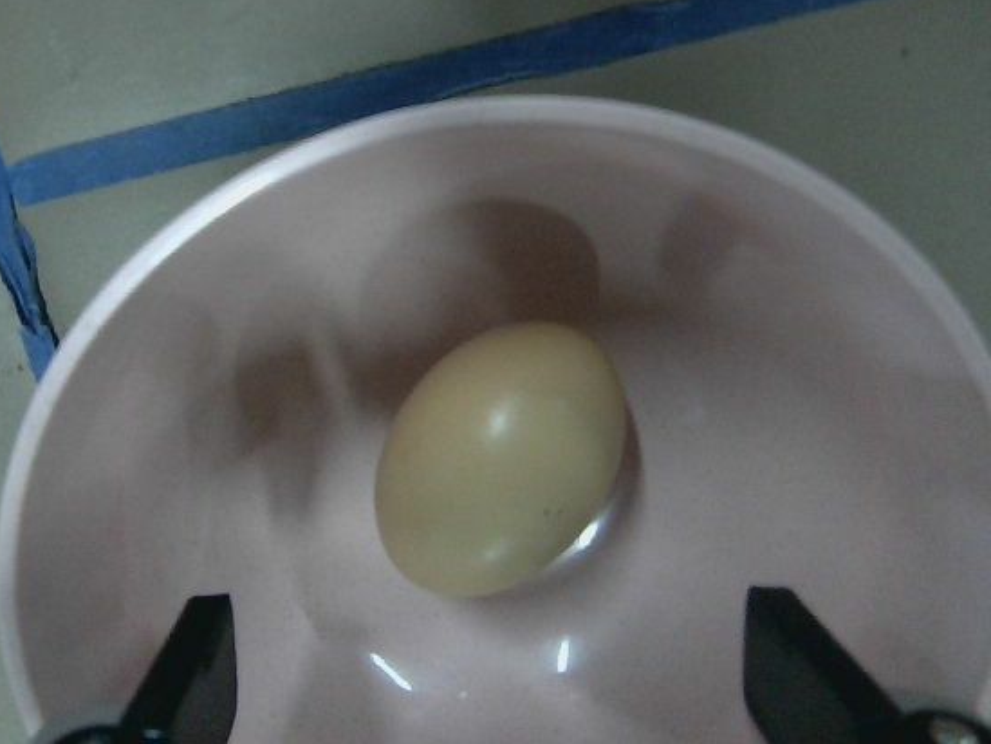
the egg physical width	5.6 cm
the egg depth from viewpoint	14.9 cm
